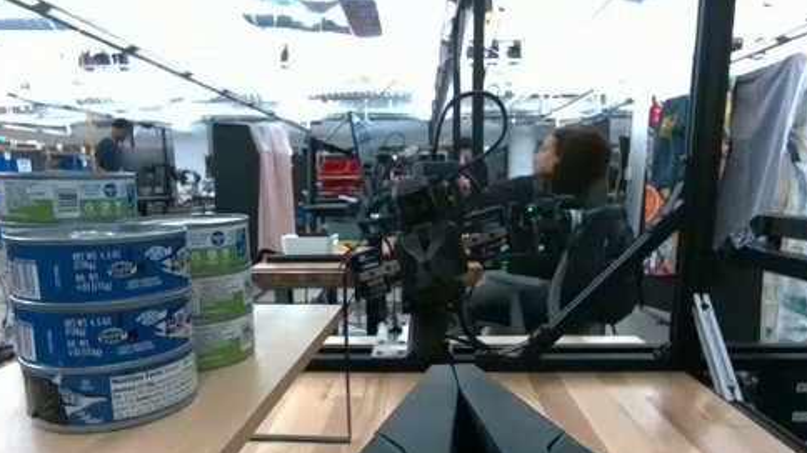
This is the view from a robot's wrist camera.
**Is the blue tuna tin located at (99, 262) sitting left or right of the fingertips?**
Easy: left.

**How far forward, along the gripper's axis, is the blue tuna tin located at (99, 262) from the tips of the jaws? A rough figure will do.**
I'd say 6 inches.

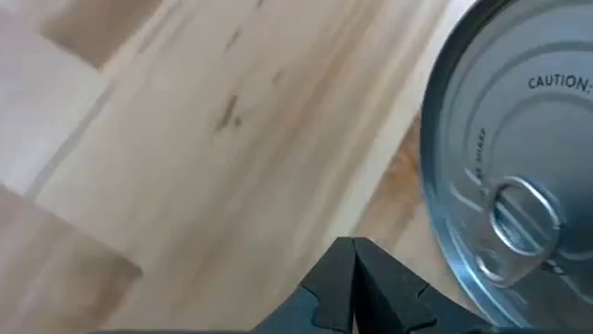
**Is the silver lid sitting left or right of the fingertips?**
Easy: right.

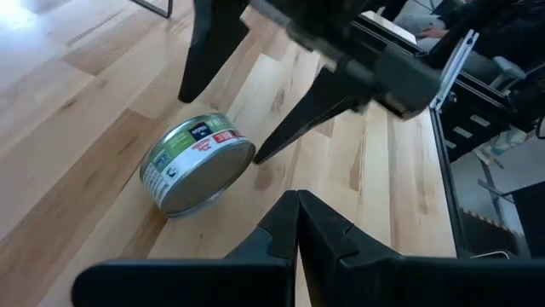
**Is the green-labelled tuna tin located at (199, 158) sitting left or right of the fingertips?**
Easy: left.

